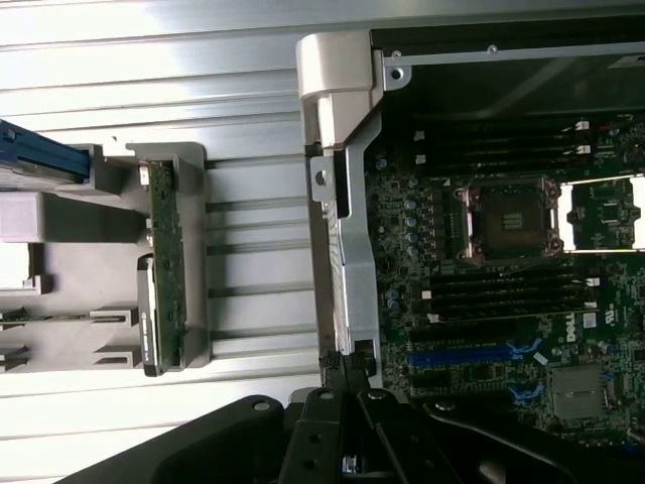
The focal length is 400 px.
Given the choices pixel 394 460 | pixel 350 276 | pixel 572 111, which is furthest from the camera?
pixel 572 111

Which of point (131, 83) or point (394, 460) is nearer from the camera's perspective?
point (394, 460)

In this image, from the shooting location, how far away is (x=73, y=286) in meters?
0.361

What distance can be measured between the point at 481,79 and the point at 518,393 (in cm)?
26.8

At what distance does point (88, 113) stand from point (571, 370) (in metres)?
0.500

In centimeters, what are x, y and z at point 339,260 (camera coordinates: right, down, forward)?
(1.0, 0.7, 21.6)

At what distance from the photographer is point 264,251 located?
368 mm

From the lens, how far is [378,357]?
0.205m

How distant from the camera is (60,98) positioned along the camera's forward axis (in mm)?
364

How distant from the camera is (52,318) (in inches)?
13.65

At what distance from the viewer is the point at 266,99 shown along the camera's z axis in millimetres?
365

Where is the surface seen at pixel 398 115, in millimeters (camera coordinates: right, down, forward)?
(63, -107, 323)

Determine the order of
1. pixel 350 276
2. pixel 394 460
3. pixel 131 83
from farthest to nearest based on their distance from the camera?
pixel 131 83 > pixel 350 276 > pixel 394 460

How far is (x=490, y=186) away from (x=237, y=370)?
28.5 cm

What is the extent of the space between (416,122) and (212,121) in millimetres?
185

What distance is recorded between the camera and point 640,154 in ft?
1.161

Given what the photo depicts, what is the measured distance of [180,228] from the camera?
1.121 ft

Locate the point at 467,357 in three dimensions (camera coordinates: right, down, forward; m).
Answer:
(0.130, 0.099, 0.354)

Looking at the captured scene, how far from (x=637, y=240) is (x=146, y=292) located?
38.0 centimetres

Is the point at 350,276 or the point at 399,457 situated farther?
the point at 350,276

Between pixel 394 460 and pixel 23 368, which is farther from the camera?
pixel 23 368

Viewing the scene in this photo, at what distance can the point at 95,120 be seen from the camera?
1.196 ft

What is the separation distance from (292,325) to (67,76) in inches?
12.26
